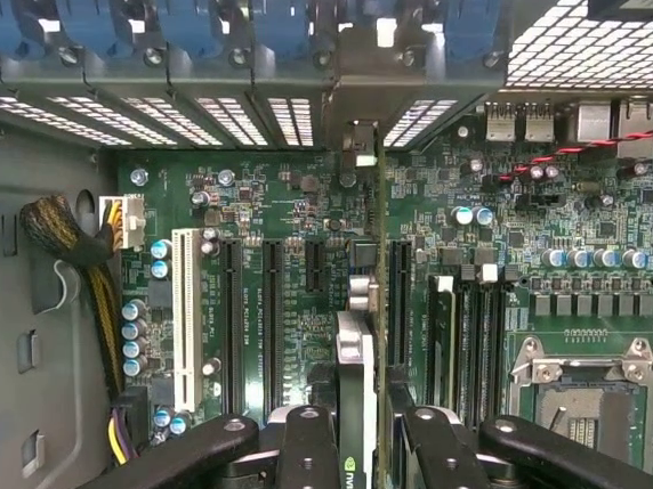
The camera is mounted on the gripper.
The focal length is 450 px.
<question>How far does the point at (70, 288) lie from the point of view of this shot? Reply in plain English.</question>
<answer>I'd say 0.177 m.</answer>
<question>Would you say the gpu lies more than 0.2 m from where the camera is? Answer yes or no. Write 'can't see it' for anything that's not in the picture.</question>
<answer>no</answer>
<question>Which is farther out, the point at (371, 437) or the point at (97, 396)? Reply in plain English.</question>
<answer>The point at (97, 396) is deeper.</answer>
